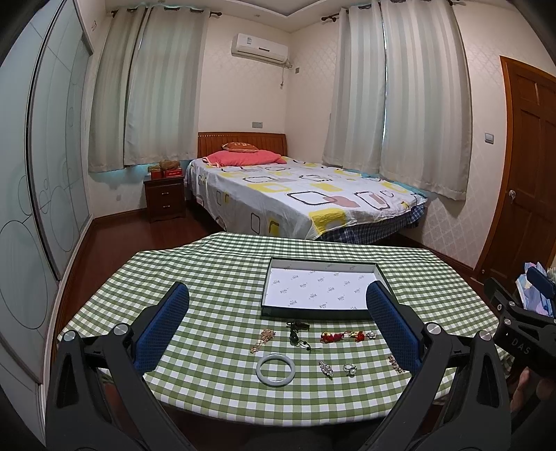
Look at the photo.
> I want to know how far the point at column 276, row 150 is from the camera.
308 centimetres
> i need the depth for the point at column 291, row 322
43 centimetres
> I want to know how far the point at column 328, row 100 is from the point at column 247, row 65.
126 centimetres
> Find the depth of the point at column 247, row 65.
239 centimetres
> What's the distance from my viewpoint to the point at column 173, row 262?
62 centimetres
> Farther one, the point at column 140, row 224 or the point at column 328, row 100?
the point at column 328, row 100
